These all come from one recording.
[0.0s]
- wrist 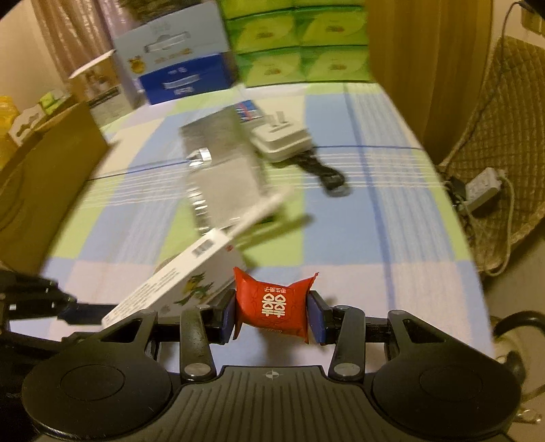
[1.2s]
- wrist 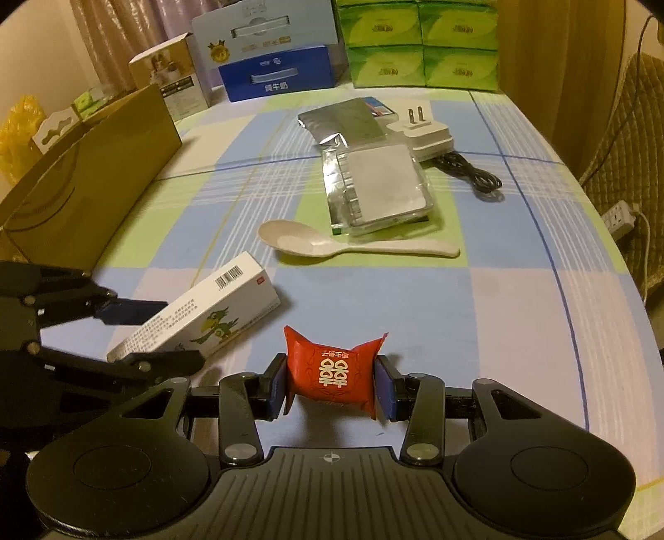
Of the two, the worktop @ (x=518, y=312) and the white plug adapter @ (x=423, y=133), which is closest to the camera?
the worktop
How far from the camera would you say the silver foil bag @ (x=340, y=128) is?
around 0.271 m
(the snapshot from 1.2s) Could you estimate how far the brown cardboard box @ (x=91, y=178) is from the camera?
around 0.277 m
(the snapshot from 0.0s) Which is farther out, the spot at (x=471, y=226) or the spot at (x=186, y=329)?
the spot at (x=471, y=226)
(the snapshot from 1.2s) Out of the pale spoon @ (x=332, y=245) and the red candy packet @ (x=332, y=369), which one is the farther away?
the pale spoon
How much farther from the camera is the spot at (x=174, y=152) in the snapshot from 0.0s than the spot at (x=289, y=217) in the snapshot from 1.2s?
0.090 m
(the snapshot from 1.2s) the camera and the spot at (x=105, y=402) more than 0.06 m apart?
yes
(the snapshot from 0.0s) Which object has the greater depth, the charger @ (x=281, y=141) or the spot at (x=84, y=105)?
the spot at (x=84, y=105)
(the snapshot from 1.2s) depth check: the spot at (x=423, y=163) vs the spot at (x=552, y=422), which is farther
the spot at (x=423, y=163)
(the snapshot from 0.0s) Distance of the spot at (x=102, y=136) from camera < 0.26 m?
no
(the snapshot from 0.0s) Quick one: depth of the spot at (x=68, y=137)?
around 0.331 m
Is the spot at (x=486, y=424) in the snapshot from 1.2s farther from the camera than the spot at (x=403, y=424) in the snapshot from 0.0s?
yes
